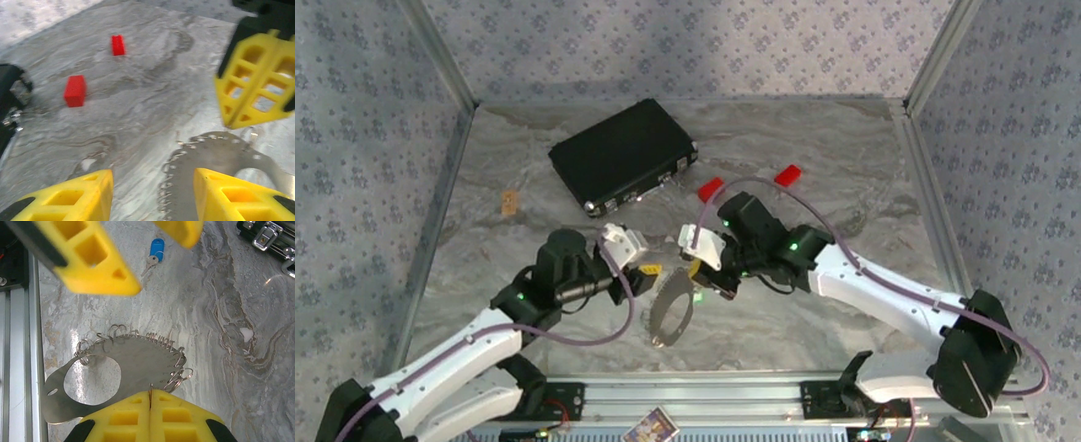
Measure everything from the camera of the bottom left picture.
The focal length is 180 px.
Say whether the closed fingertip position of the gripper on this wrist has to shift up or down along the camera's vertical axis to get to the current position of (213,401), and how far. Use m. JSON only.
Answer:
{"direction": "down", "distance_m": 0.055}

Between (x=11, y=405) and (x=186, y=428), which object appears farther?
(x=11, y=405)

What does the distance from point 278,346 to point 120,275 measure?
26.3 cm

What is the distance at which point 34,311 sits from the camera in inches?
10.94

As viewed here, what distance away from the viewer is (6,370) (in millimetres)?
250

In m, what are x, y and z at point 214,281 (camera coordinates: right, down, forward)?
(0.106, -0.079, 0.285)

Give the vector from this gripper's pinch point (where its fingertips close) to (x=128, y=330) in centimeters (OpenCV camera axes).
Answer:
(-2.9, -3.7, 17.0)

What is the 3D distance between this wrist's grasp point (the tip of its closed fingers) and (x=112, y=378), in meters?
0.160

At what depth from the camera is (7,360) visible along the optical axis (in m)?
0.254

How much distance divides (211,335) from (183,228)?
0.604ft

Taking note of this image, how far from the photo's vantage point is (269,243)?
0.874 ft

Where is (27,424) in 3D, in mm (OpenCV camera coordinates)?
(-154, 119, 228)

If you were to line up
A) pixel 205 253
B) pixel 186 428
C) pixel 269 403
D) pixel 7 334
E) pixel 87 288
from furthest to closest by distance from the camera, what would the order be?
pixel 205 253, pixel 7 334, pixel 269 403, pixel 87 288, pixel 186 428

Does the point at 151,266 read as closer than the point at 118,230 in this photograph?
Yes

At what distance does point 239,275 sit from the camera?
0.945 ft

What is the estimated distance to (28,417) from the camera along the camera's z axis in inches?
9.07

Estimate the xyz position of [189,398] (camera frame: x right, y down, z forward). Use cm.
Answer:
(5.4, 8.7, 23.4)

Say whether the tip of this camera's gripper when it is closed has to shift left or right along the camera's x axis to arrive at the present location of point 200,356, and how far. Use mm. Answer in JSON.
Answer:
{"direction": "right", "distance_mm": 72}

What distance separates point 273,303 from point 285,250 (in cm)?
7.8

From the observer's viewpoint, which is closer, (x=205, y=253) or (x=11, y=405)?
(x=11, y=405)

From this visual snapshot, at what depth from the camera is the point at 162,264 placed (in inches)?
11.71

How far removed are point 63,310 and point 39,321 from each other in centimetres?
4.0

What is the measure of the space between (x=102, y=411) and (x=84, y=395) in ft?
0.613

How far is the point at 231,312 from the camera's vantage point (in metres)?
0.269

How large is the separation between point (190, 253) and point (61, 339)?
0.816 ft

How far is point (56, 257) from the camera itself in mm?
69

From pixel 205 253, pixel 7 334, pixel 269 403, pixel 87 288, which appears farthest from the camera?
pixel 205 253
